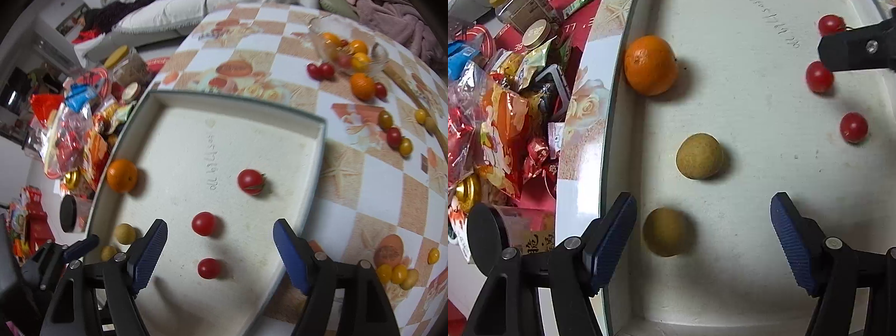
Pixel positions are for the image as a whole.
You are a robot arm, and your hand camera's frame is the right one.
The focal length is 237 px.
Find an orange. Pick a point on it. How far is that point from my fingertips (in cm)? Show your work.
Where the fingertips would meet: at (702, 195), depth ≈ 13.1 cm
Orange: at (651, 65), depth ≈ 13.3 cm
Forward = object depth − fingertip depth = 13.3 − 13.1 = 0.2 cm
Right of the fingertips ≈ -3.1 cm
Down from the fingertips ≈ -7.5 cm
Total distance = √(forward² + right² + down²) = √(0.2² + (-3.1)² + (-7.5)²) = 8.1 cm
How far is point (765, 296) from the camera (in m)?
0.12
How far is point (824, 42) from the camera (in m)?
0.10
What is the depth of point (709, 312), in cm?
11.8
